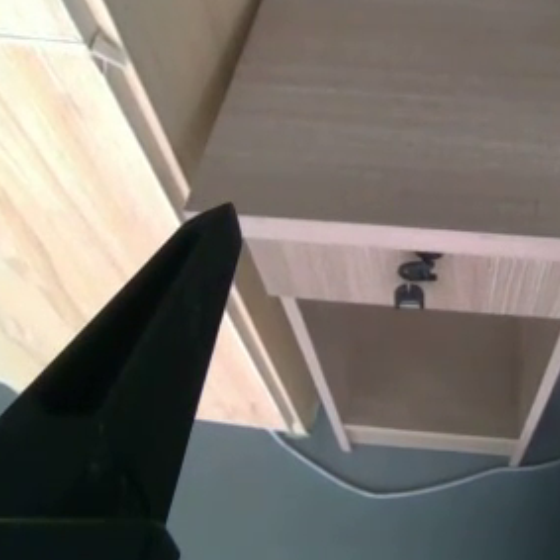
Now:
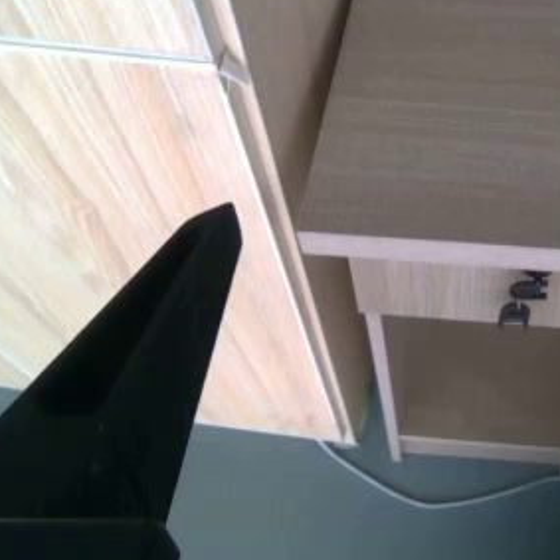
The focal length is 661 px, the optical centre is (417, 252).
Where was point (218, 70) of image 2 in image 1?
[91, 51]
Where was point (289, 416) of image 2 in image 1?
[233, 404]
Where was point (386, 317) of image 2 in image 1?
[302, 301]
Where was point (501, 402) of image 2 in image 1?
[448, 393]
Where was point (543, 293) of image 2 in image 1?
[432, 275]
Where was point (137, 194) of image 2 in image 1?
[40, 176]
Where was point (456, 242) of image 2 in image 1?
[338, 222]
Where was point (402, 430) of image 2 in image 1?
[346, 419]
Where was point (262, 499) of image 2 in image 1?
[212, 488]
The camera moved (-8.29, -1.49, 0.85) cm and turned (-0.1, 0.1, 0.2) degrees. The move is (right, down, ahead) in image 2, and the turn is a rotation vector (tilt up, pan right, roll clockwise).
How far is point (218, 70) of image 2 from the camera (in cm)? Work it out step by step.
In image 1: (91, 51)
Lens distortion: small
With the camera's turn undone = (91, 51) rotated by (0.1, -0.1, -0.2) degrees = (89, 51)
Parallax in x = 89 − 218 = -129 px
Pixels from centre = 89 − 417 = -328 px
Depth = (focal length × move right − pixels from centre × move ahead) ÷ parallax = (661 × (-8.29) − (-328) × 0.85) ÷ (-129) = (-5479.69 − (-278.8)) ÷ (-129) = -5200.89 ÷ (-129) = 40.3 cm
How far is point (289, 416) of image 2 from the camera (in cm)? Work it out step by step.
In image 1: (233, 404)
Lens distortion: small
With the camera's turn undone = (233, 404) rotated by (0.1, -0.1, -0.2) degrees = (232, 404)
Parallax in x = 232 − 289 = -57 px
Pixels from centre = 232 − 417 = -185 px
Depth = (focal length × move right − pixels from centre × move ahead) ÷ parallax = (661 × (-8.29) − (-185) × 0.85) ÷ (-57) = (-5479.69 − (-157.25)) ÷ (-57) = -5322.44 ÷ (-57) = 93.4 cm
